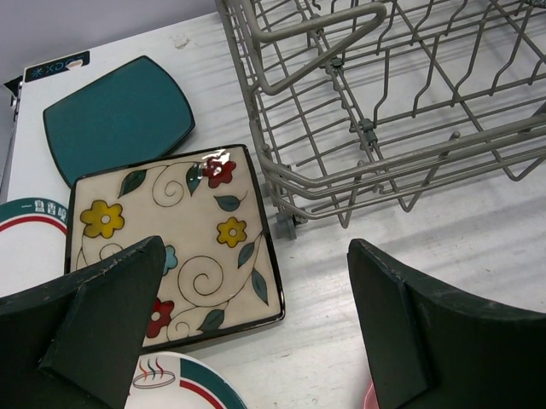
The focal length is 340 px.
Find the depth of the spot at (392,94).
41.6 cm
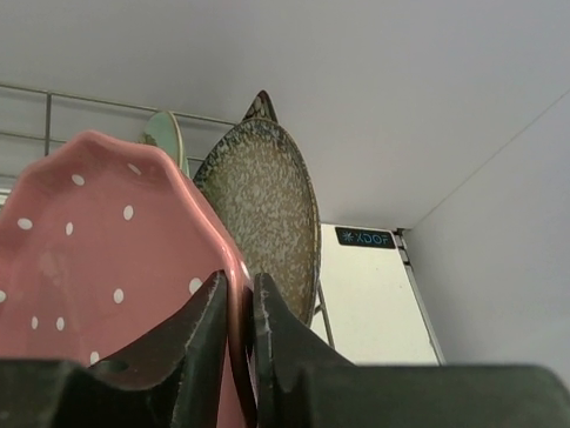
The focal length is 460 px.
Find the depth of the spot at (457,49).
50.6 cm
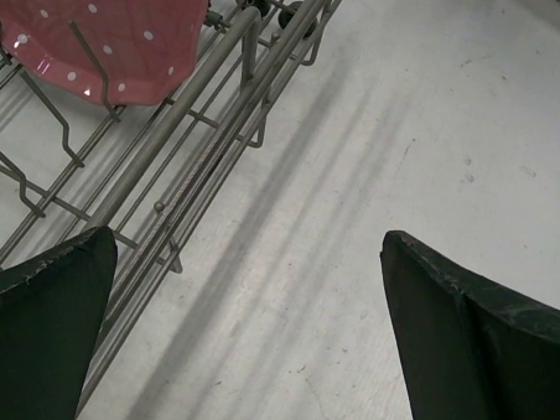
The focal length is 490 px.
Find the depth of the spot at (395,367).
34.6 cm
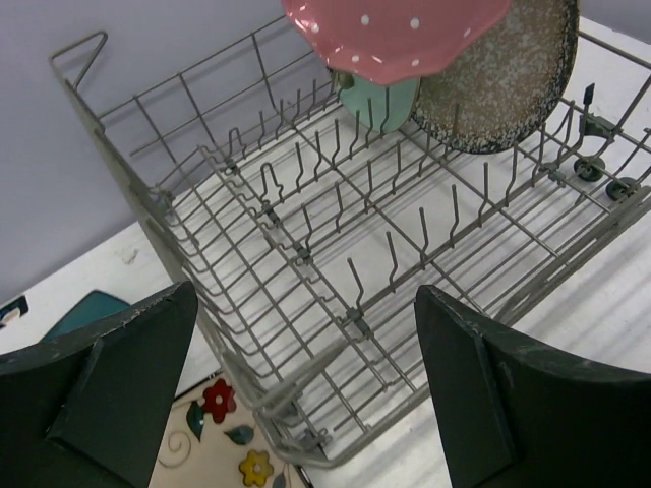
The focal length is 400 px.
Find the depth of the spot at (100,360).
8.6 cm
